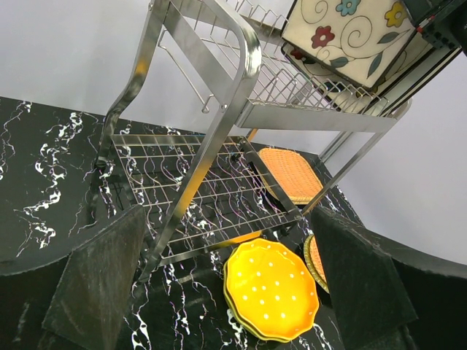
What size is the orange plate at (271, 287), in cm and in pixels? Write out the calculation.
Real size ≈ 19.1 cm
Opposite edges: (244, 243), (298, 335)
Size in the image = √((298 − 244)² + (335 − 243)²) = 107 px
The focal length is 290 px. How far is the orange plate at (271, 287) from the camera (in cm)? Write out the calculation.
Distance = focal length × real size / size in the image = 290 × 19.1 / 107 = 51.8 cm
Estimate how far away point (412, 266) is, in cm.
7.3
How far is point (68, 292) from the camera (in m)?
0.078
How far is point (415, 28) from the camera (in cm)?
34.7
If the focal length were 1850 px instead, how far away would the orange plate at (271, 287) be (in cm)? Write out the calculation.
Distance = focal length × real size / size in the image = 1850 × 19.1 / 107 = 330.2 cm
